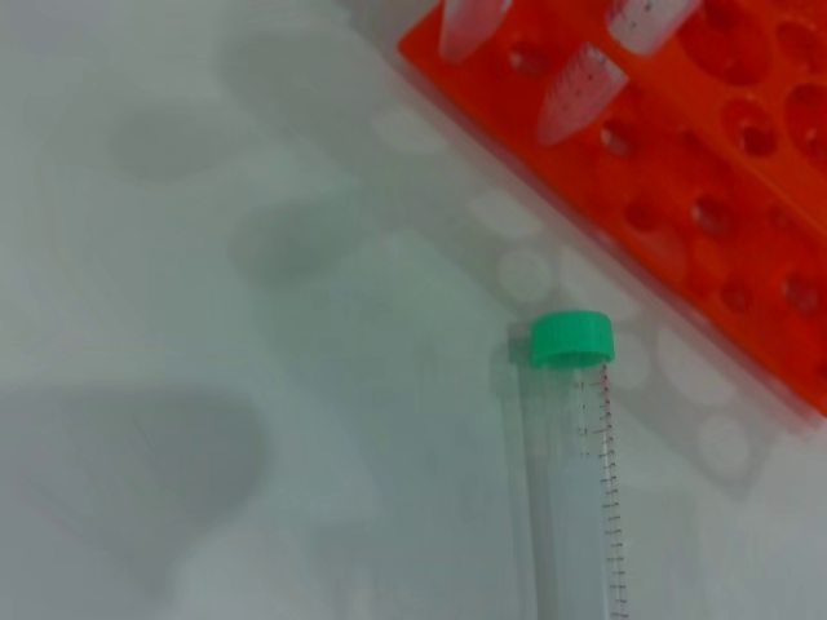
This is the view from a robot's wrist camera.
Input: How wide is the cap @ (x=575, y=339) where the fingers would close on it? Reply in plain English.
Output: A gripper closing on the cap @ (x=575, y=339) needs an opening of about 20 millimeters.
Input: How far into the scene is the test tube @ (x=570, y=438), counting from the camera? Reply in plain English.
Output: From where the picture was taken, the test tube @ (x=570, y=438) is about 203 millimeters away.
